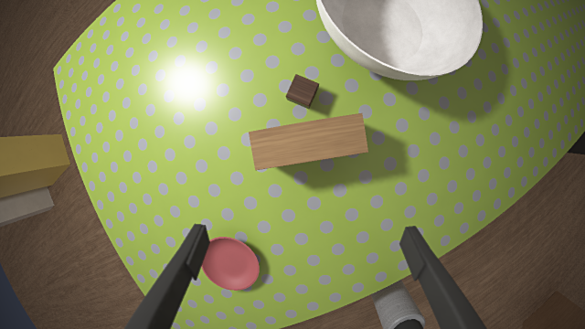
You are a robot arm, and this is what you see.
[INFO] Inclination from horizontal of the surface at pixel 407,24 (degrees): 0°
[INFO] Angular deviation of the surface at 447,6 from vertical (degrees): 22°
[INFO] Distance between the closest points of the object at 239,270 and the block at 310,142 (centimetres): 13.7cm
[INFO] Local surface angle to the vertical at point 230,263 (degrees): 90°
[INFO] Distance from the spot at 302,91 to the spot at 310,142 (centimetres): 8.9cm
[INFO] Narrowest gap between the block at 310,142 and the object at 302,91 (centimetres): 2.4cm
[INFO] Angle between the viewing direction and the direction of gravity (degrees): 7°
